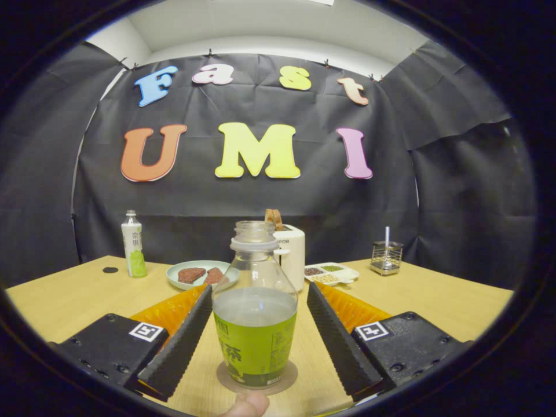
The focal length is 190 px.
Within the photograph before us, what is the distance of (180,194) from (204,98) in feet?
1.855

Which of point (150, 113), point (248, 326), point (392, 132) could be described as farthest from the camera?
point (392, 132)

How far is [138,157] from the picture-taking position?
1.955 feet

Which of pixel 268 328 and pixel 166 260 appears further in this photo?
pixel 166 260

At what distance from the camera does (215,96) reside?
0.713 metres

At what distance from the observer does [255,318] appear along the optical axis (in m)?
0.099

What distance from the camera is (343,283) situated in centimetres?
43.9

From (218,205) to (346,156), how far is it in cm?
61.9

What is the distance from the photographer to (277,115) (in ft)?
2.528

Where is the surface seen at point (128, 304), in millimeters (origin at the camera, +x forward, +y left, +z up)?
(224, 288, -219)

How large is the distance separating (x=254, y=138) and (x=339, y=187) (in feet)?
1.435

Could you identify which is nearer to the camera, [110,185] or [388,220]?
[110,185]

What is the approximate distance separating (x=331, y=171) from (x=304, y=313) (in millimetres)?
656

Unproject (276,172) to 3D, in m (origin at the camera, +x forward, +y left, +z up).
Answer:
(0.731, 0.004, 0.162)

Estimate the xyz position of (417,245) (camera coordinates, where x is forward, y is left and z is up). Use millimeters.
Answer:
(847, -837, -243)

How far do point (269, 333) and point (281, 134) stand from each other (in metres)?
0.810

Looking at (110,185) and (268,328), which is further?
(110,185)

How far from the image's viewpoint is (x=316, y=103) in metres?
0.822

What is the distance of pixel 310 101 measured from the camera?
0.818m

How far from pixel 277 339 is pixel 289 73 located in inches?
49.02

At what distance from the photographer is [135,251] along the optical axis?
1.256 ft

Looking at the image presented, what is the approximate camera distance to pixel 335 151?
796 mm

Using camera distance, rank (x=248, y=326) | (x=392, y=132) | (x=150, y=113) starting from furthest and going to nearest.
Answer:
(x=392, y=132)
(x=150, y=113)
(x=248, y=326)
